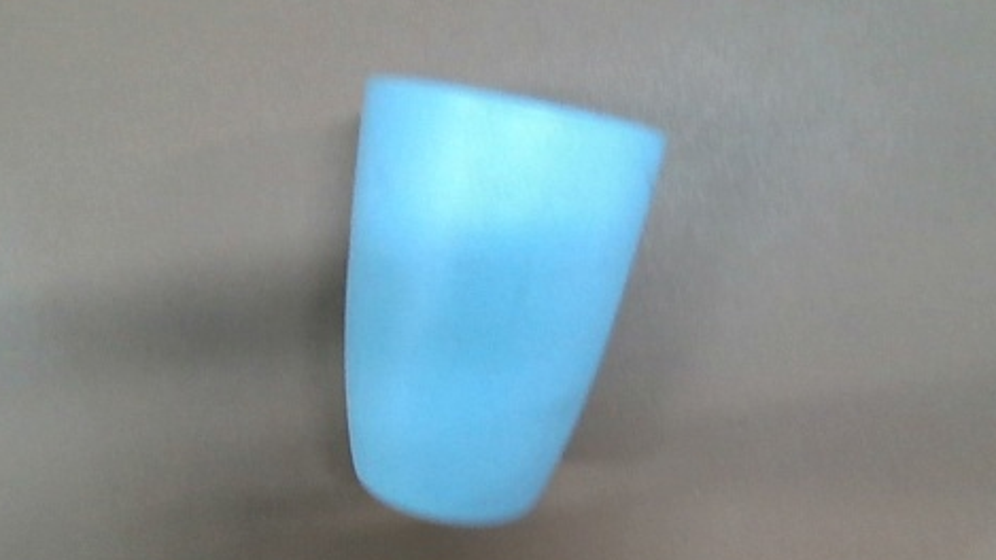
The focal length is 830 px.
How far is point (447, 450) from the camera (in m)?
0.208
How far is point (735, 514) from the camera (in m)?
0.265
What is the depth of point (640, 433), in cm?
26.2
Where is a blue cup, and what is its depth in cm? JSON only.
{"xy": [502, 202], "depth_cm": 18.4}
